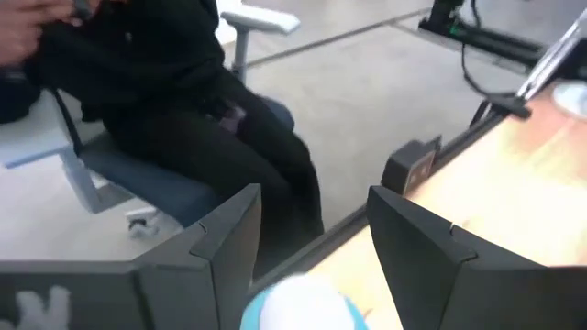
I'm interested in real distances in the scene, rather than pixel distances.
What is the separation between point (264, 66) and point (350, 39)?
913 mm

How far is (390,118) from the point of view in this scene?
1834 mm

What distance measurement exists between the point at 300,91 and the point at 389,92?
619 mm

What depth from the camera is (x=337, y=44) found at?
2.644 meters

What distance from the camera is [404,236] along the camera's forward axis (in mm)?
79

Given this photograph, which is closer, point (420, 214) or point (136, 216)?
point (420, 214)

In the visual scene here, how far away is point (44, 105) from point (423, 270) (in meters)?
0.698

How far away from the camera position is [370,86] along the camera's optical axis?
2.121 meters

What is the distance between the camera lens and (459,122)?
1.804 metres

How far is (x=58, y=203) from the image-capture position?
51.89 inches

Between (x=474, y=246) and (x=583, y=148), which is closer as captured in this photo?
(x=474, y=246)

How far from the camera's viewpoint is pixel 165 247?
0.210 feet

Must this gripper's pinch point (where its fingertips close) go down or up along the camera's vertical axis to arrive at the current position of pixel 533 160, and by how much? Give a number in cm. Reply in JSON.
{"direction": "up", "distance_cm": 2.5}

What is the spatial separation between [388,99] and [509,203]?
70.99 inches

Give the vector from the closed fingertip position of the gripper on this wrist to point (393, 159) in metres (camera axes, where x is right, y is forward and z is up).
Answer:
(0.088, 0.179, 0.025)

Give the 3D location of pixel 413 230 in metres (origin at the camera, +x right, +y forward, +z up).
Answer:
(0.030, 0.074, -0.016)

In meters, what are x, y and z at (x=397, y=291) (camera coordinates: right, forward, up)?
(0.030, 0.084, -0.036)

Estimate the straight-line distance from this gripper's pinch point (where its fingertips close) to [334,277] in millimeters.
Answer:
170

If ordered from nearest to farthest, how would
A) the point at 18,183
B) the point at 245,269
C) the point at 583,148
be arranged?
the point at 245,269 < the point at 583,148 < the point at 18,183

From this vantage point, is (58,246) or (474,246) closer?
(474,246)

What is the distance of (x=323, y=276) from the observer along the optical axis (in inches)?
10.18

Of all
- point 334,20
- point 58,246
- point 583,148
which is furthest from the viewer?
point 334,20

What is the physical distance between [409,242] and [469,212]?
28.1cm

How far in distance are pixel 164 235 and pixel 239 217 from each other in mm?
1259

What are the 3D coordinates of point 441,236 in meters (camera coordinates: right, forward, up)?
(0.034, 0.067, -0.016)

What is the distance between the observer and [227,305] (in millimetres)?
70

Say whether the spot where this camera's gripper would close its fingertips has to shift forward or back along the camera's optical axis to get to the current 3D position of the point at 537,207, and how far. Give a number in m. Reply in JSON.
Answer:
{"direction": "forward", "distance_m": 0.203}
